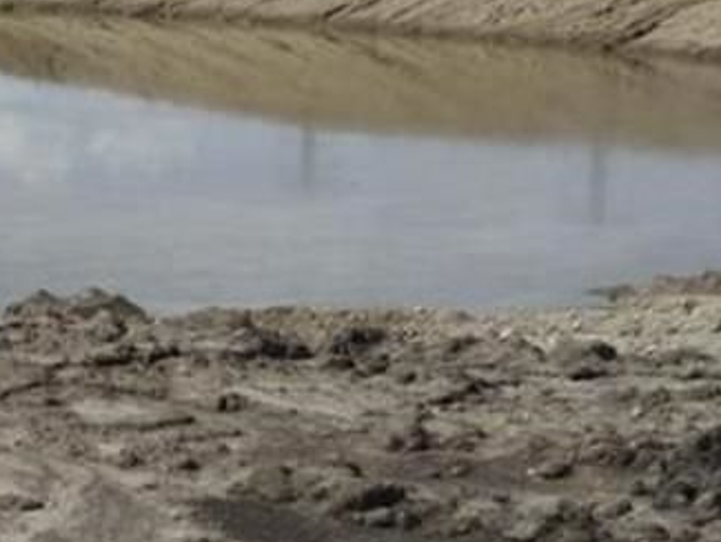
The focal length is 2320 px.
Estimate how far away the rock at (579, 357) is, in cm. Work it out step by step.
Edges: (548, 359), (618, 358)
Actual size: about 38.5 cm
Size in the image = sqrt((618 - 548)^2 + (359 - 358)^2) = 70 px
Depth = focal length * actual size / size in the image = 2320 * 38.5 / 70 = 1276.0 cm
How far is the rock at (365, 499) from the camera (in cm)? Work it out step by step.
Edges: (334, 499), (407, 496)
Actual size: about 30.5 cm
Size in the image = sqrt((407 - 334)^2 + (499 - 496)^2) = 73 px
Depth = focal length * actual size / size in the image = 2320 * 30.5 / 73 = 969.3 cm
